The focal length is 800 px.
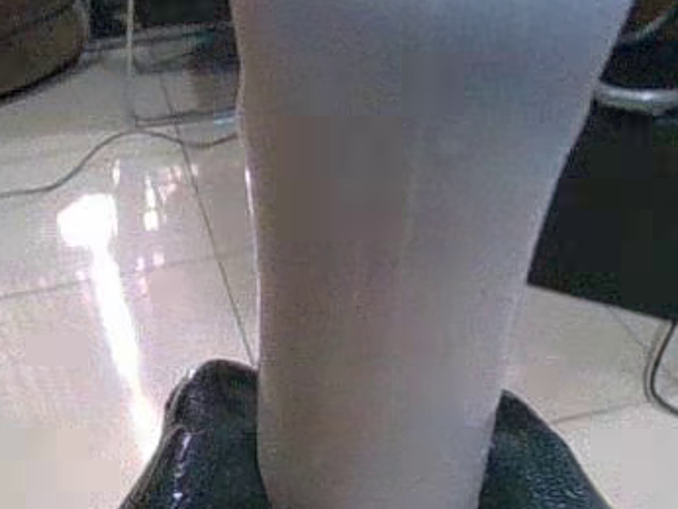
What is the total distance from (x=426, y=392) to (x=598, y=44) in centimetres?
3.6

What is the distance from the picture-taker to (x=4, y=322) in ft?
3.81

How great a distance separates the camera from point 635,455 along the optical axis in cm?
93.1

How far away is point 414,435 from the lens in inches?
2.38

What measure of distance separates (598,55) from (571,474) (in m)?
0.04

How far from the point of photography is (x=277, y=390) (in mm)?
62

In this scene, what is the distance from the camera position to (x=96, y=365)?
42.55 inches

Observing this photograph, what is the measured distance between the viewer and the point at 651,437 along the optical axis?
37.50 inches

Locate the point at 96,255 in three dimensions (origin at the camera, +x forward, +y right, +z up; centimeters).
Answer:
(130.1, -40.1, -0.3)

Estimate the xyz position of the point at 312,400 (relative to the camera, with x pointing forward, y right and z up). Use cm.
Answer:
(6.0, -0.2, -1.1)

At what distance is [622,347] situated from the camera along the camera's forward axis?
1.08m

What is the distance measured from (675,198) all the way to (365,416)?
107.0 centimetres

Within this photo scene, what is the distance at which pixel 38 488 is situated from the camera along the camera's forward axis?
0.90 meters

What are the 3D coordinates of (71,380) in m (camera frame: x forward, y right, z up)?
(1.055, -0.365, -0.172)

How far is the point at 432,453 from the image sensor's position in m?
0.06

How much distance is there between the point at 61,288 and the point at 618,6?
1.24 meters
